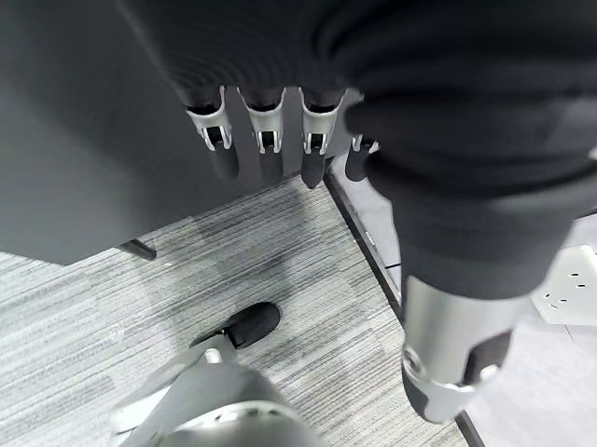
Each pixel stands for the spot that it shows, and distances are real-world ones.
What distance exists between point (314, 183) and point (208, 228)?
509 mm

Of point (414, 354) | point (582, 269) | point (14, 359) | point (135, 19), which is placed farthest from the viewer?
point (14, 359)

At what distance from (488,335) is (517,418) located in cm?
53.2

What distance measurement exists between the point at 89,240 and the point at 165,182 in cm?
12.6

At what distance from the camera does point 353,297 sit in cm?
66.1

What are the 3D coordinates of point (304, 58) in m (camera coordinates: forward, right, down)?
(0.064, 0.000, -0.040)

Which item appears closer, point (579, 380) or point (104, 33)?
point (104, 33)

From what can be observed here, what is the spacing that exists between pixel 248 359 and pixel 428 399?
561 millimetres

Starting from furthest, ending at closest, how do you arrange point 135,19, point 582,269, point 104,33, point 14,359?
point 14,359 → point 582,269 → point 104,33 → point 135,19

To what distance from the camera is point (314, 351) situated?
62.1cm

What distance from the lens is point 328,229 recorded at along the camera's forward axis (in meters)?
0.69

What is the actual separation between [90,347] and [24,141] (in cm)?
53.6

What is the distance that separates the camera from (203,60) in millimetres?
70

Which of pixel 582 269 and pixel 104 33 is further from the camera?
pixel 582 269

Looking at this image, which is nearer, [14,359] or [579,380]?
[579,380]

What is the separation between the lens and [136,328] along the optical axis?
0.57 meters

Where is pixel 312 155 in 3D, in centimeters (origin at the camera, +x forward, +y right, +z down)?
(15.7, 0.4, -4.6)

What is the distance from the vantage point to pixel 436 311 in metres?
0.07

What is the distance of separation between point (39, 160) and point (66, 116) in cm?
4.2

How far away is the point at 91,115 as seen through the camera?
168mm

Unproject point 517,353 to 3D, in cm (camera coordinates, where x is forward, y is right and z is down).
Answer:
(39.2, 28.5, 15.2)

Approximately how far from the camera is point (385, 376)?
24.98 inches

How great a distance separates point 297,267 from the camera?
0.65 metres
